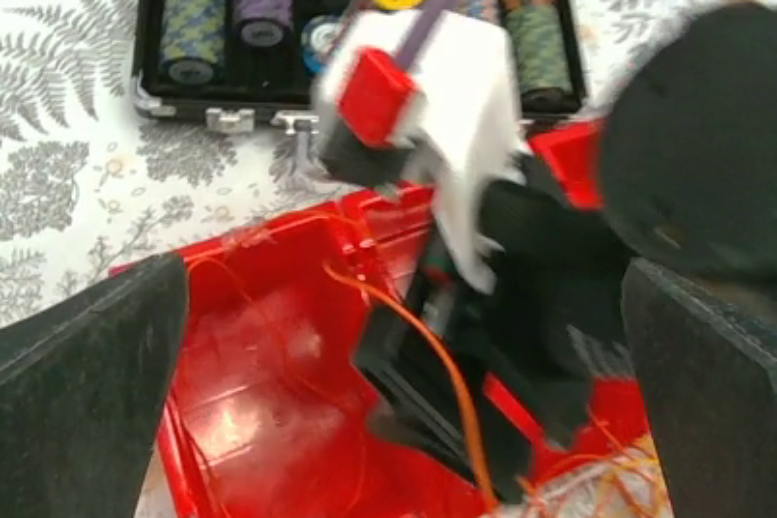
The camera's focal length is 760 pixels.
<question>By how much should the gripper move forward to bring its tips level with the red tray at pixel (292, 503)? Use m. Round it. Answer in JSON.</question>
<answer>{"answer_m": 0.05}</answer>
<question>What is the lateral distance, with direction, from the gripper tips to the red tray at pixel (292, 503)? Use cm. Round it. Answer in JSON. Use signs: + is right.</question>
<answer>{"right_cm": -6}</answer>
